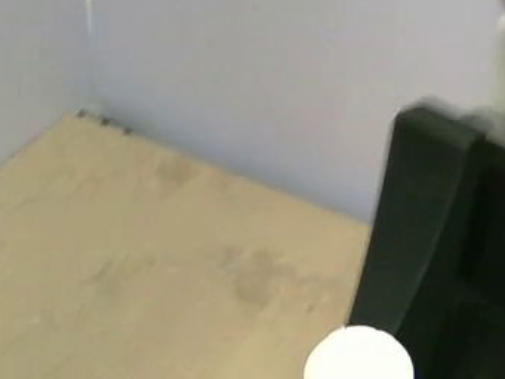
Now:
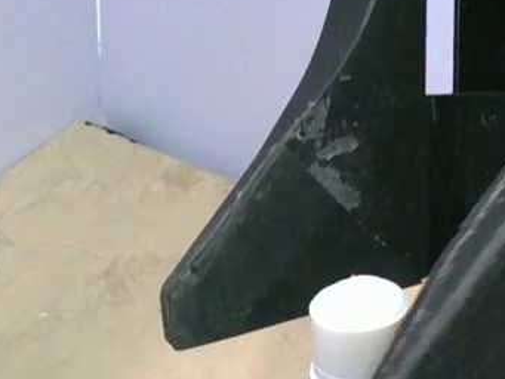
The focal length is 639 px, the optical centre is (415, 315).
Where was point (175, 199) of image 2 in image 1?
[170, 193]
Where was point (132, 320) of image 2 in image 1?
[126, 323]
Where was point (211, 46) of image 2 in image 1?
[204, 35]
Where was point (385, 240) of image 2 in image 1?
moved
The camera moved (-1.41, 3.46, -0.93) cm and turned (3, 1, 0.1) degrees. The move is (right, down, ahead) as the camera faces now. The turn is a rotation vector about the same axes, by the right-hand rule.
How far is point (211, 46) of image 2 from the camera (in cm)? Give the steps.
In image 1: (204, 35)
Lens distortion: small
Corrected for the turn = (204, 35) rotated by (-3, -1, -0.1) degrees = (196, 73)
Disparity in y = 73 - 46 = 27 px
Pixels from centre = 73 - 315 = -242 px
Depth = (focal length × move down - pixels from centre × move ahead) / disparity = (639 × 3.46 - (-242) × (-0.93)) / 27 = (2210.94 - 225.06) / 27 = 1985.88 / 27 = 73.6 cm
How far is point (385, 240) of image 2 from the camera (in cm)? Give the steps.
In image 1: it moved, so can't triangulate
Depth by eye ≈ 16.7 cm
